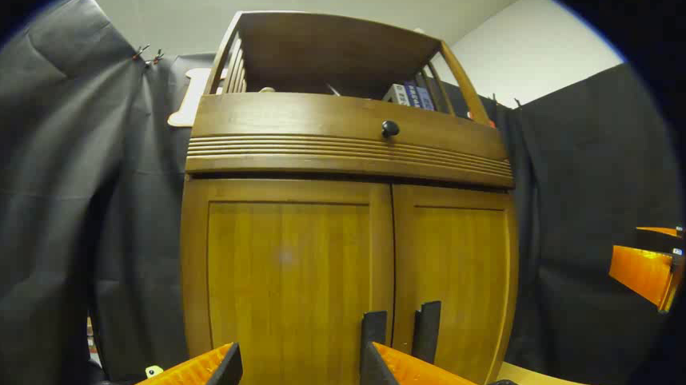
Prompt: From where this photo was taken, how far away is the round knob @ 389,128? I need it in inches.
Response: 14.2 in.

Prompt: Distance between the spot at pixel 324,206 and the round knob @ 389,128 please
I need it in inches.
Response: 6.4 in.

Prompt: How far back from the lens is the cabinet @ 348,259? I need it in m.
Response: 0.310 m.

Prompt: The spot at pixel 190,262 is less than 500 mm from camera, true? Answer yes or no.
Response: Yes.

